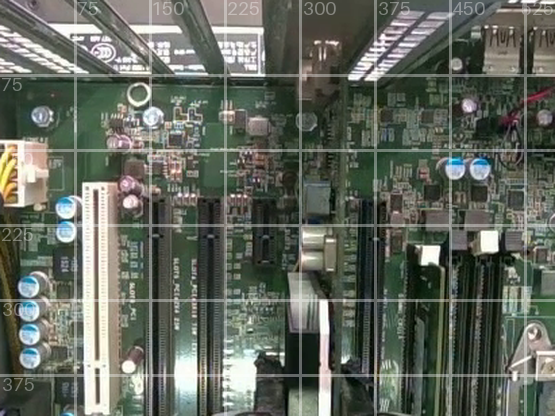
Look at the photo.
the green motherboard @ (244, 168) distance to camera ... 20.4 cm.
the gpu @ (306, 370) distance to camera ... 13.1 cm.
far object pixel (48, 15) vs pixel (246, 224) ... Pixel (246, 224).
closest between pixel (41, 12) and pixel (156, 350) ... Pixel (41, 12).
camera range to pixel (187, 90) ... 20.3 cm.
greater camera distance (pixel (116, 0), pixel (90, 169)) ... Pixel (90, 169).
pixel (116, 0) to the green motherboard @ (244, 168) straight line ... 10.0 cm.
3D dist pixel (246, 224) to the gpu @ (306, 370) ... 8.4 cm.
